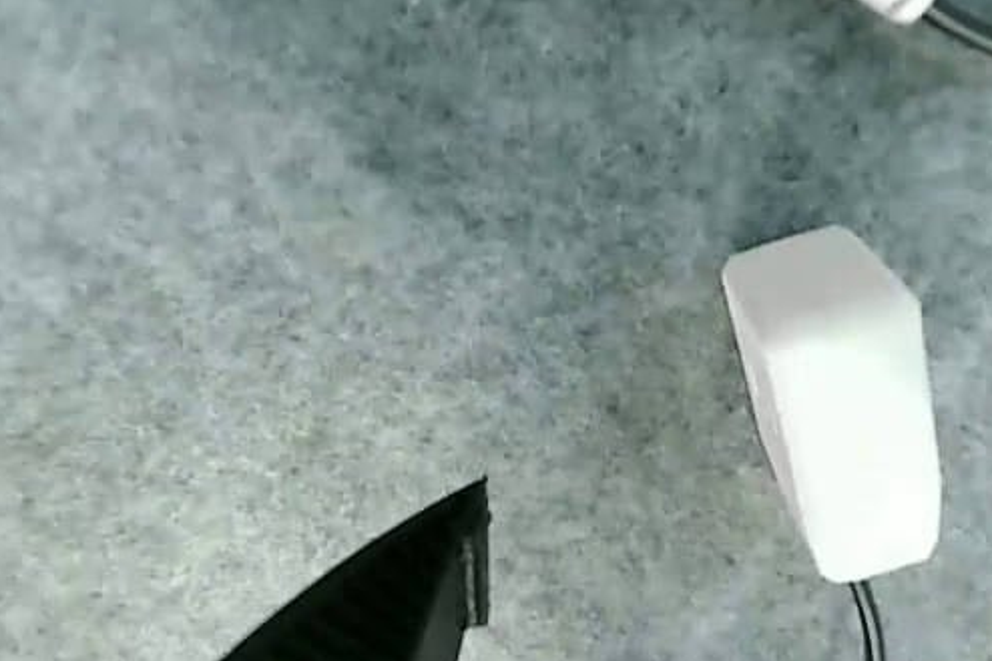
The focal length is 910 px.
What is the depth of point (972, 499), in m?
0.162
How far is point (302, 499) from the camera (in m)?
0.159
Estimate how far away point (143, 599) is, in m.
0.168
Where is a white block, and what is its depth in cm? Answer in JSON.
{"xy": [836, 404], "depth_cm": 11.6}
